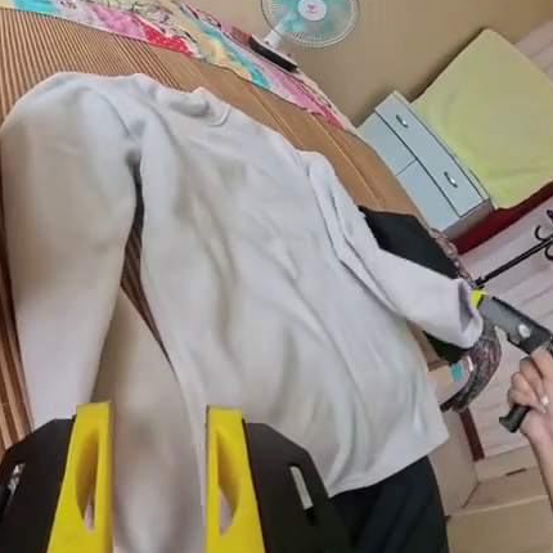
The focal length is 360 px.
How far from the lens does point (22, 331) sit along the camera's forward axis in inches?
9.82

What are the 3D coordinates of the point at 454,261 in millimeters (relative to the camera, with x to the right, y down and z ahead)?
(710, -101, 1452)

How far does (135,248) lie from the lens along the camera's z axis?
1.291ft

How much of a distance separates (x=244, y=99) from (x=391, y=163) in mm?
2344

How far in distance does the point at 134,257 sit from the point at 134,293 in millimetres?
49

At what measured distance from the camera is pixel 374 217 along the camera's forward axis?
1.012m

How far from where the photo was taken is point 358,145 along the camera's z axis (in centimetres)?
173.6

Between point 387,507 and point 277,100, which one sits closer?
point 387,507

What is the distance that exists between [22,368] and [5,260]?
0.121 metres

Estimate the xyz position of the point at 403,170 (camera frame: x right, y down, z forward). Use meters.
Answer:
(1.065, -0.920, 3.092)

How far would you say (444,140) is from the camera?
2929 millimetres

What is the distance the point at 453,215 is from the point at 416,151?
59.1 cm

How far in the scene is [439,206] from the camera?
9.610ft

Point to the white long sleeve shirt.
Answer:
(250,274)

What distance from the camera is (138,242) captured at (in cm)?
39.7

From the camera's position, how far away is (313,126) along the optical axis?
1403 mm
